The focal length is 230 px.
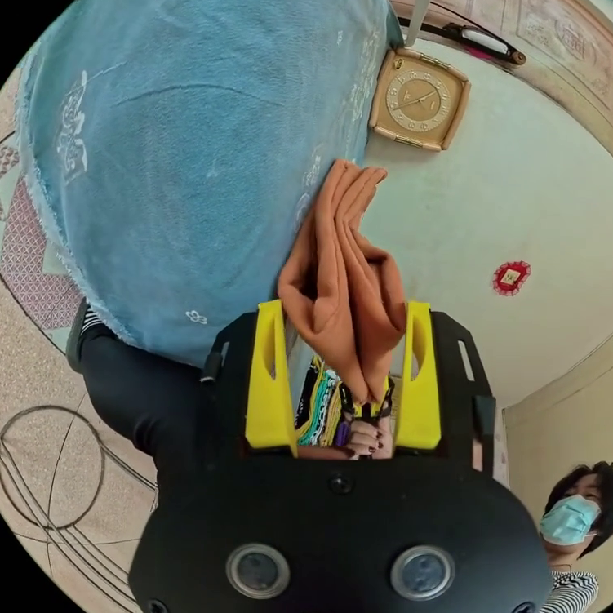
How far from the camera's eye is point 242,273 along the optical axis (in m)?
0.208

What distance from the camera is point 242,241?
0.605ft

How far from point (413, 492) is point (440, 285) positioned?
1.671 m

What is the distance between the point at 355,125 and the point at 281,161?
56.4 cm

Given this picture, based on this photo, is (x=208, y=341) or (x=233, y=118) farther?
(x=208, y=341)

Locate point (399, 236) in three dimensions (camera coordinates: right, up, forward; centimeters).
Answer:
(56.0, 43.5, 128.2)

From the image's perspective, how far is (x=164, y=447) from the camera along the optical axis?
23.3cm

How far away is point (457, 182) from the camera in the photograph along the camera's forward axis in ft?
3.062

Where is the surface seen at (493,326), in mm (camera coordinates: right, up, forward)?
(1556, -171, 1498)

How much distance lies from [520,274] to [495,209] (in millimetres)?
560

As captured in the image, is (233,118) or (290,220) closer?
(233,118)

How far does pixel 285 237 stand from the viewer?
0.839 feet

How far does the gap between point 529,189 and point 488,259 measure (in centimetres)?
53.3

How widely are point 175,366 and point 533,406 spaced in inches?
146.80

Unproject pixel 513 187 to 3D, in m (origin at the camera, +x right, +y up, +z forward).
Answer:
(1.095, 0.671, 0.809)

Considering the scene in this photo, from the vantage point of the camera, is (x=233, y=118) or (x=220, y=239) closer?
(x=233, y=118)

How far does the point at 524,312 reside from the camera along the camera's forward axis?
1287mm

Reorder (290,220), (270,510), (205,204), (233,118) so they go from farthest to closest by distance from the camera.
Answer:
1. (290,220)
2. (205,204)
3. (233,118)
4. (270,510)

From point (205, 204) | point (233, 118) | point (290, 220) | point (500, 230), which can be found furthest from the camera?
point (500, 230)

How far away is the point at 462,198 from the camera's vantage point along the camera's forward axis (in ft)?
3.229

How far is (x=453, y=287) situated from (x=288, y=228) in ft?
5.103

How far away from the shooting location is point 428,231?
3.924 feet

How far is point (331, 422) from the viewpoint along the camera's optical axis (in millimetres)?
1008
